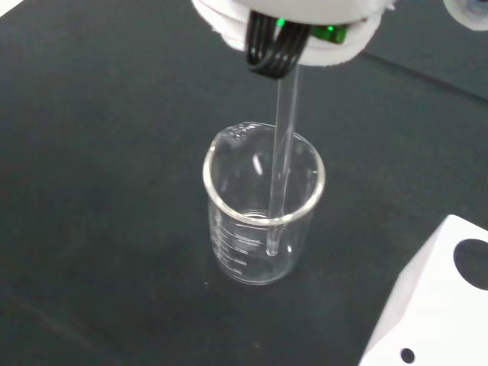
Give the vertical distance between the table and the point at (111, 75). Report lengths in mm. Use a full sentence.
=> Relative to the table, the height of the point at (111, 75) is 0 millimeters.
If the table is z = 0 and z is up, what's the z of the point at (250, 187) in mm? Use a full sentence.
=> The point at (250, 187) is 43 millimeters above the table.
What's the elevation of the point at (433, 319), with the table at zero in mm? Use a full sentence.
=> Relative to the table, the height of the point at (433, 319) is 86 millimeters.
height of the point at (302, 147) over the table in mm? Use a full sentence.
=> Measured up from the table, the point at (302, 147) is at 95 millimeters.
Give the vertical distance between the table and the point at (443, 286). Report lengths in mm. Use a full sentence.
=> The point at (443, 286) is 86 millimeters above the table.
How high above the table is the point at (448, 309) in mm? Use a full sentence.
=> Relative to the table, the height of the point at (448, 309) is 86 millimeters.
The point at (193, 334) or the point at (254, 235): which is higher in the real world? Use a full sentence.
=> The one that's higher is the point at (254, 235).
